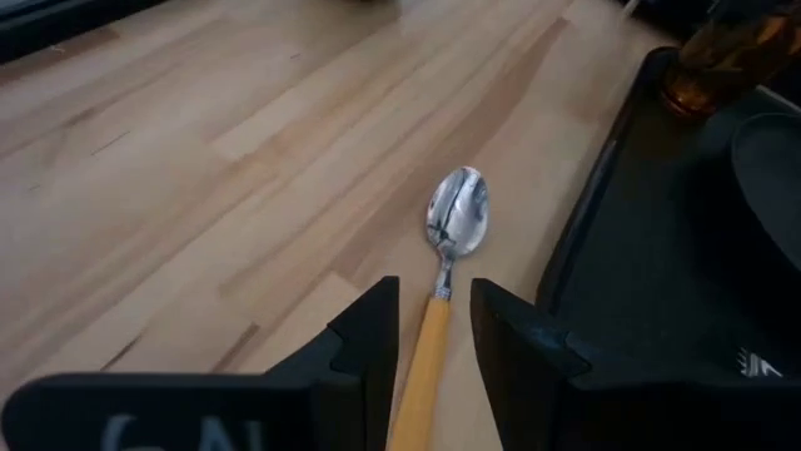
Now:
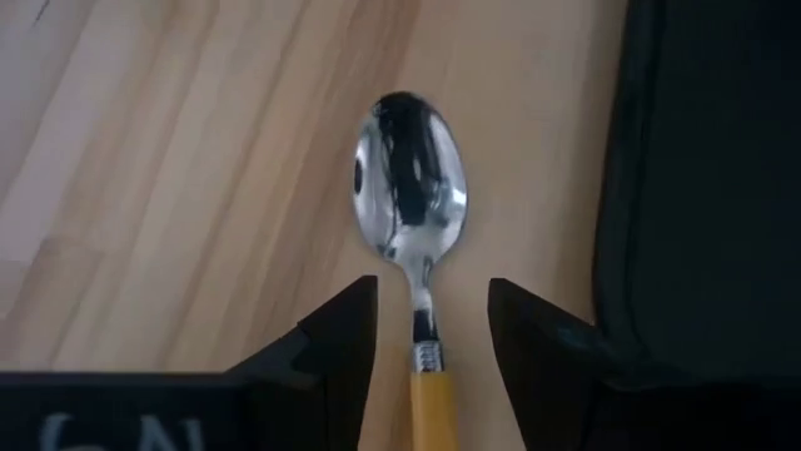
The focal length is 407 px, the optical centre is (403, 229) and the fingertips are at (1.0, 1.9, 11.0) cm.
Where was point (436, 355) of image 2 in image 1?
[447, 293]
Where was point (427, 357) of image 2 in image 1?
[442, 292]
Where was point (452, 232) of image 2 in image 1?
[473, 244]
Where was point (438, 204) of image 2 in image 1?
[470, 229]
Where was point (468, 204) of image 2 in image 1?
[487, 233]
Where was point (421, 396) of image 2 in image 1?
[432, 311]
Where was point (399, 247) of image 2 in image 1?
[441, 243]
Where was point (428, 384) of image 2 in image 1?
[437, 305]
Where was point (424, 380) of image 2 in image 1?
[436, 301]
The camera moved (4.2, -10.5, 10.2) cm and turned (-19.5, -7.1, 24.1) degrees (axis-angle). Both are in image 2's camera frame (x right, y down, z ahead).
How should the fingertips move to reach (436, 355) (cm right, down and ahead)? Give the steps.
In image 1: (447, 293)
Lens distortion: small
With the camera's turn undone = (447, 293) rotated by (19.5, 7.1, -24.1) degrees = (493, 121)
Parallax in y = 121 - 355 = -234 px
Pixels from centre = 121 - 229 = -108 px
Depth = (focal length × move down - pixels from centre × move ahead) / parallax = (407 × (-10.5) - (-108) × 10.2) / (-234) = (-4273.5 - (-1101.6)) / (-234) = -3171.9 / (-234) = 13.6 cm
Right of the camera = (x - centre x) × depth / focal length = (436 - 403) × 13.6 / 407 = 1.1 cm
Down from the camera = (y - centre y) × depth / focal length = (355 - 229) × 13.6 / 407 = 4.2 cm
From the fingertips = (right, down, depth) - fingertips = (1.1, 4.2, 13.6) - (1.0, 1.9, 11.0) = (0.1, 2.3, 2.6) cm
Would closing now pinch that exact spot? no
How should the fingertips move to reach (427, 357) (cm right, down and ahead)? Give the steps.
In image 1: (442, 292)
Lens distortion: small
With the camera's turn undone = (442, 292) rotated by (19.5, 7.1, -24.1) degrees = (487, 123)
Parallax in y = 123 - 357 = -234 px
Pixels from centre = 123 - 229 = -106 px
Depth = (focal length × move down - pixels from centre × move ahead) / parallax = (407 × (-10.5) - (-106) × 10.2) / (-234) = (-4273.5 - (-1081.2)) / (-234) = -3192.3 / (-234) = 13.6 cm
Right of the camera = (x - centre x) × depth / focal length = (427 - 403) × 13.6 / 407 = 0.8 cm
Down from the camera = (y - centre y) × depth / focal length = (357 - 229) × 13.6 / 407 = 4.3 cm
From the fingertips = (right, down, depth) - fingertips = (0.8, 4.3, 13.6) - (1.0, 1.9, 11.0) = (-0.2, 2.4, 2.6) cm
Would closing now pinch that exact spot? no
